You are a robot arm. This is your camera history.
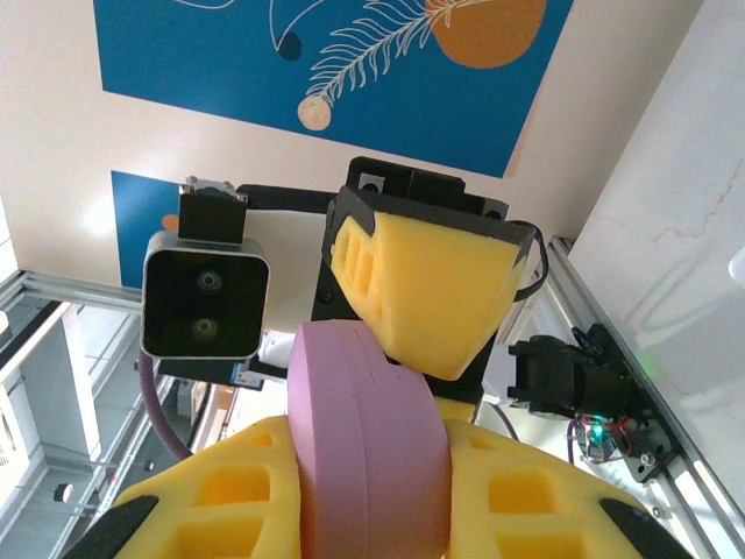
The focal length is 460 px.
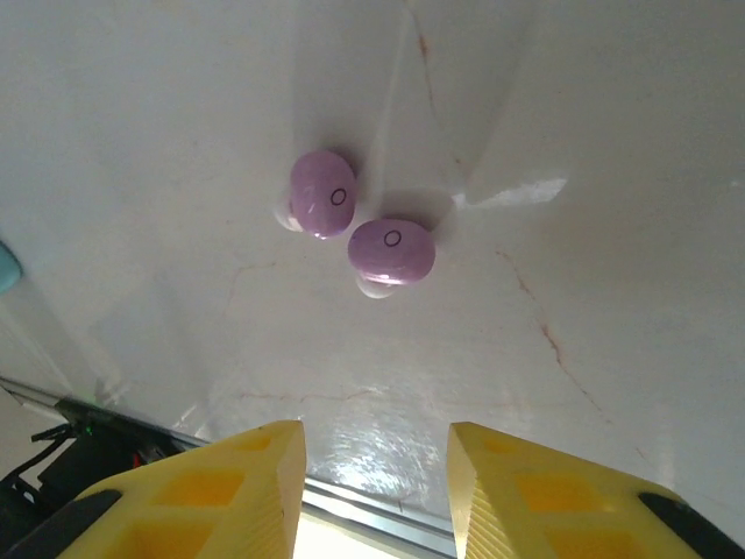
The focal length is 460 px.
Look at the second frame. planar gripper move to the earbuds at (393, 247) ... 0.004m to the right; 0.031m up
